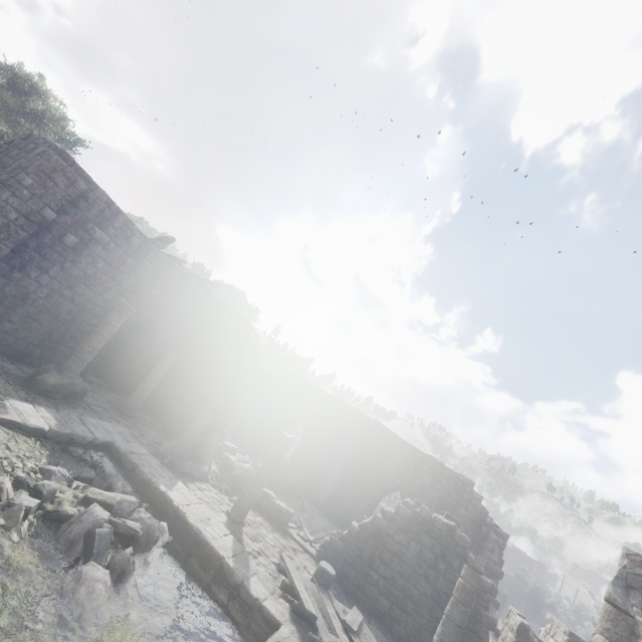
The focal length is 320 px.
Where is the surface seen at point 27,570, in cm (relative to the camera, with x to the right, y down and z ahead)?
(-459, 391, 502)

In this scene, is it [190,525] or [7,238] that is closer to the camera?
[190,525]

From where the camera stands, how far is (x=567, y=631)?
15916 millimetres

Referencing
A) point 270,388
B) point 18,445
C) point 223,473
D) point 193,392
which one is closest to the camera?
point 18,445

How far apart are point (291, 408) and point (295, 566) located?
14536mm

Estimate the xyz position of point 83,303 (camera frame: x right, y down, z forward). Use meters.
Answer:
(-10.00, -0.70, 13.52)

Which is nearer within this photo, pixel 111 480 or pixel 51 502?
pixel 51 502

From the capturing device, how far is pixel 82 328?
1390cm

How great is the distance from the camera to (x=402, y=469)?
853 inches

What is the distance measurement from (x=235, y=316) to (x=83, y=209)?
856 cm

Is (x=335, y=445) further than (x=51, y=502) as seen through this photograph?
Yes

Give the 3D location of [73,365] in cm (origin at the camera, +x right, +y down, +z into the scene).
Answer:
(-863, 156, 1119)

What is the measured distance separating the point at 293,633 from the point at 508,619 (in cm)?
884

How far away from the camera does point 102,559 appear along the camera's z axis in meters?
6.09

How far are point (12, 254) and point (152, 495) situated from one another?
9.39m

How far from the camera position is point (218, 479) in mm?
13250

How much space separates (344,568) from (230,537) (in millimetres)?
5530

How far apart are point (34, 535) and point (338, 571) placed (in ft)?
33.6

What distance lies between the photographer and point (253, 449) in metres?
24.5

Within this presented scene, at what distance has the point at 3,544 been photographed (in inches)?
200

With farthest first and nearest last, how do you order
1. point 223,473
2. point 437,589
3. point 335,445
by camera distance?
point 335,445 > point 223,473 > point 437,589

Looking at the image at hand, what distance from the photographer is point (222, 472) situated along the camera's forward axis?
544 inches

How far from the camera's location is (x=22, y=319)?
12.0 meters
